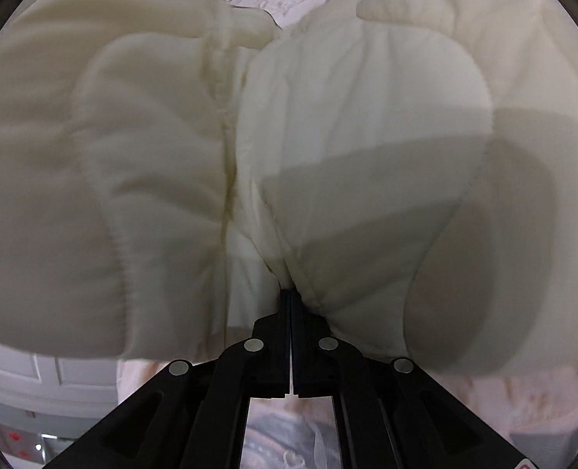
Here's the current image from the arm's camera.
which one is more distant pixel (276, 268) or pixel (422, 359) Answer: Depth comparison of pixel (276, 268) and pixel (422, 359): the farther is pixel (276, 268).
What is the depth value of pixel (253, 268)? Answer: Pixel (253, 268) lies at roughly 5.2 inches from the camera.
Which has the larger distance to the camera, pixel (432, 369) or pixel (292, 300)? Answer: As for pixel (432, 369) and pixel (292, 300), the farther away is pixel (292, 300).
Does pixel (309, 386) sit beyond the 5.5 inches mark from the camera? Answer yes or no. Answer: No.
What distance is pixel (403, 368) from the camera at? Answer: From the look of it, pixel (403, 368) is 2.4 inches from the camera.
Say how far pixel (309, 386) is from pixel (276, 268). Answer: Pixel (276, 268) lies at a distance from pixel (309, 386) of about 2.8 inches.
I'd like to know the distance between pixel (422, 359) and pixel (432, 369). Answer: A string stretched from pixel (422, 359) to pixel (432, 369) would measure 0.3 inches.
